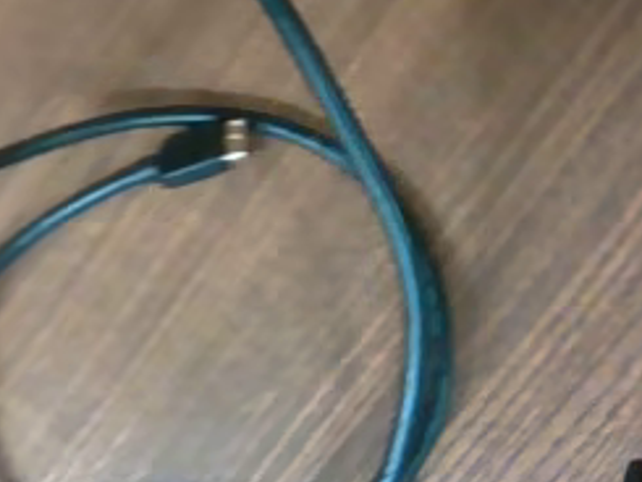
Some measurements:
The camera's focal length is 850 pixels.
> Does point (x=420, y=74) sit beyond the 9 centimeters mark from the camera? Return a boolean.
True
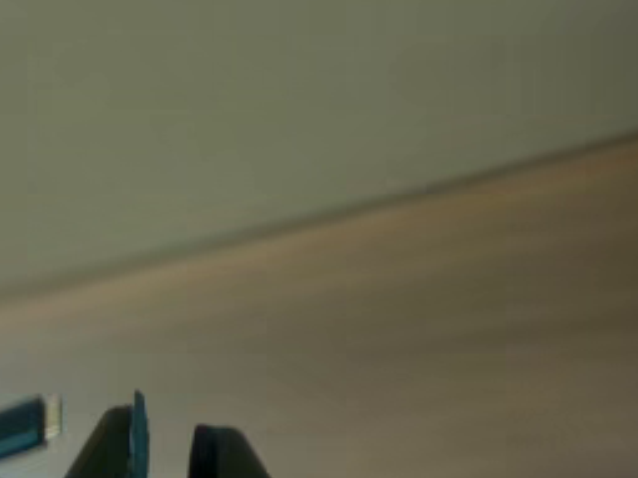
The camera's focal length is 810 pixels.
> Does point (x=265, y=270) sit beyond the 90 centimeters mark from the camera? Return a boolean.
False
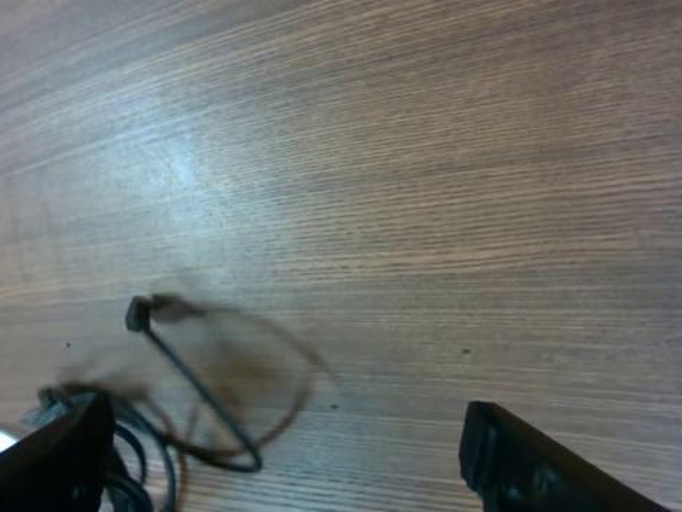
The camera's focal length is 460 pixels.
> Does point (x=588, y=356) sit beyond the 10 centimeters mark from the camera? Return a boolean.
True
